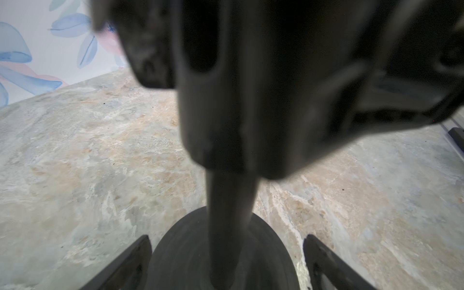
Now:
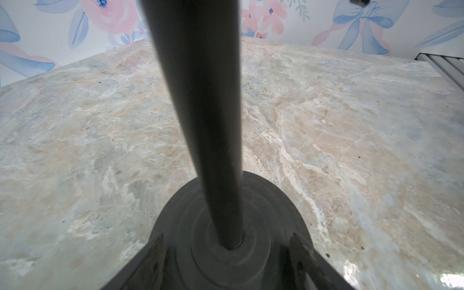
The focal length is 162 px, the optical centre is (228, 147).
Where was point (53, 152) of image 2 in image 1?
[55, 174]
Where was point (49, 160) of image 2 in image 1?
[52, 183]
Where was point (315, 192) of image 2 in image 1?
[301, 224]
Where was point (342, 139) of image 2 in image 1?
[328, 170]
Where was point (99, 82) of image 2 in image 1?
[103, 103]
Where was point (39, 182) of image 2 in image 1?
[41, 204]
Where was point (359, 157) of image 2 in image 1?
[342, 190]
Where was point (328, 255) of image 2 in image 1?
[309, 288]
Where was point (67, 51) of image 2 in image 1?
[75, 70]
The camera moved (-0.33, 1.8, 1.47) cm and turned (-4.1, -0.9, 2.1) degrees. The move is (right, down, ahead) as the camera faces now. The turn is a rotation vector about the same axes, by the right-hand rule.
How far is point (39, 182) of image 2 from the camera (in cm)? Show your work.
Match in image 1: (41, 204)
Lens distortion: small
Without the rotation = (41, 204) rotated by (4.1, 0.9, -2.1) degrees = (53, 197)
Disparity in y = 197 − 182 = 15 px
Pixels from centre = 197 − 147 = 50 px
Depth = (focal length × move down − pixels from centre × move ahead) / disparity = (162 × 1.8 − 50 × 1.47) / 15 = (291.6 − 73.5) / 15 = 218.1 / 15 = 14.5 cm
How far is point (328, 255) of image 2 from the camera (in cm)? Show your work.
Match in image 1: (309, 288)
Lens distortion: small, but non-square pixels can throw off triangulation
Depth ≈ 11.5 cm
